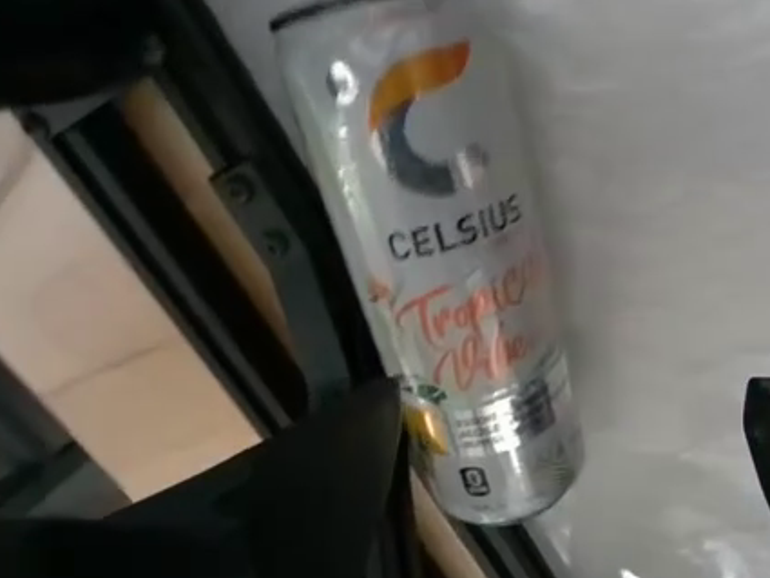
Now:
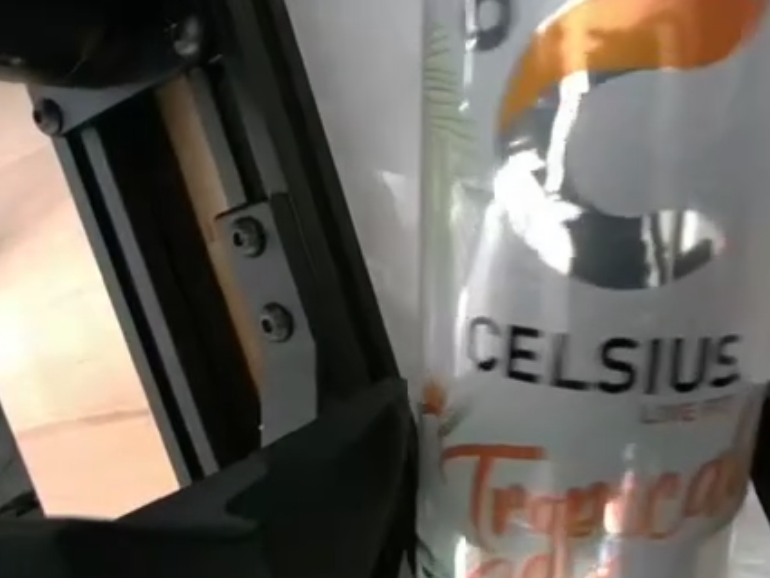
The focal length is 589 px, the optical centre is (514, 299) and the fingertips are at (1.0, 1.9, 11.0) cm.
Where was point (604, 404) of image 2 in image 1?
[468, 250]
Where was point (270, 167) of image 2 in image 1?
[241, 136]
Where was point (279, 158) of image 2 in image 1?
[245, 129]
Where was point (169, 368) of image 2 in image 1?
[190, 300]
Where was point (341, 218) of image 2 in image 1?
[299, 167]
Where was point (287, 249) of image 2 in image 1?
[271, 191]
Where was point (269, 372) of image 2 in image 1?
[278, 278]
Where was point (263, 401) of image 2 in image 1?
[277, 305]
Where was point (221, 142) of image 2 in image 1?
[195, 124]
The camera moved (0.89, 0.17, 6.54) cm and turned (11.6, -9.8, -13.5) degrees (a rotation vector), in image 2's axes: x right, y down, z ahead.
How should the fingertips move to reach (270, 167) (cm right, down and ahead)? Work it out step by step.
Match in image 1: (241, 136)
Lens distortion: small
Without the rotation = (241, 136) rotated by (-11.6, 9.8, 13.5) degrees = (390, 222)
Shift in x = 390 - 270 = 120 px
Pixels from centre = 390 - 514 = -124 px
Depth = (focal length · move right - pixels from centre · move ahead) / shift = (589 · 0.89 - (-124) · 6.54) / 120 = (524.21 - (-810.96)) / 120 = 1335.17 / 120 = 11.1 cm
Right of the camera = (x - centre x) · depth / focal length = (270 - 514) · 11.1 / 589 = -4.6 cm
Down from the camera = (y - centre y) · depth / focal length = (167 - 299) · 11.1 / 589 = -2.5 cm
From the fingertips = (right, down, depth) - fingertips = (-4.6, -2.5, 11.1) - (1.0, 1.9, 11.0) = (-5.6, -4.4, 0.1) cm
Would closing now pinch that exact spot? no
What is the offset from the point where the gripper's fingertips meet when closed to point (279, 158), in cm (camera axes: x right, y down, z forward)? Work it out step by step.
Match in image 1: (245, 129)
Lens distortion: small
Without the rotation = (245, 129) rotated by (-11.6, 9.8, 13.5) degrees = (395, 217)
Shift in x = 395 - 279 = 116 px
Pixels from centre = 395 - 514 = -119 px
Depth = (focal length · move right - pixels from centre · move ahead) / shift = (589 · 0.89 - (-119) · 6.54) / 116 = (524.21 - (-778.26)) / 116 = 1302.47 / 116 = 11.2 cm
Right of the camera = (x - centre x) · depth / focal length = (279 - 514) · 11.2 / 589 = -4.5 cm
Down from the camera = (y - centre y) · depth / focal length = (158 - 299) · 11.2 / 589 = -2.7 cm
From the fingertips = (right, down, depth) - fingertips = (-4.5, -2.7, 11.2) - (1.0, 1.9, 11.0) = (-5.5, -4.6, 0.2) cm
Would closing now pinch that exact spot? no
